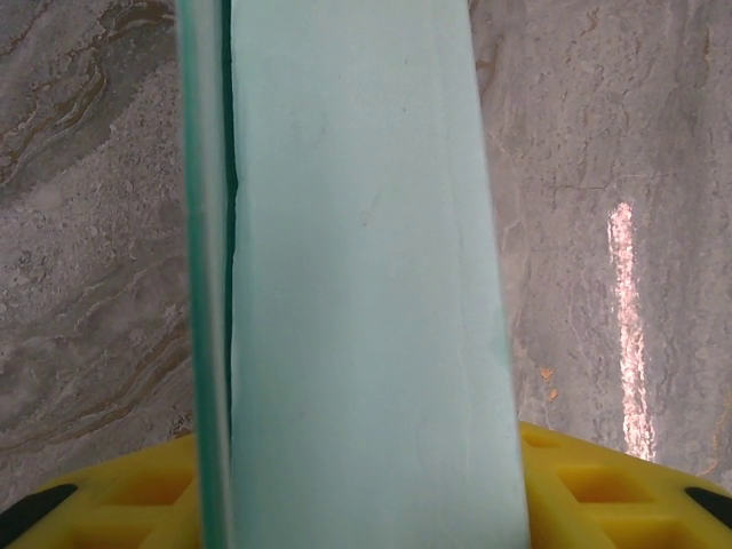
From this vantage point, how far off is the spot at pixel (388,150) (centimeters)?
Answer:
Its depth is about 6.7 centimetres.
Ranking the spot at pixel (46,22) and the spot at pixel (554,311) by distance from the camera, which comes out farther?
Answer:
It would be the spot at pixel (46,22).
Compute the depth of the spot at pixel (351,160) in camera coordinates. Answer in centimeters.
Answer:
Roughly 6.6 centimetres.
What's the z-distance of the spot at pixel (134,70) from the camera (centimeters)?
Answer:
Estimated at 19.9 centimetres.
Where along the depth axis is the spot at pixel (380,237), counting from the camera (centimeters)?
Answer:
I'd estimate 6.4 centimetres.
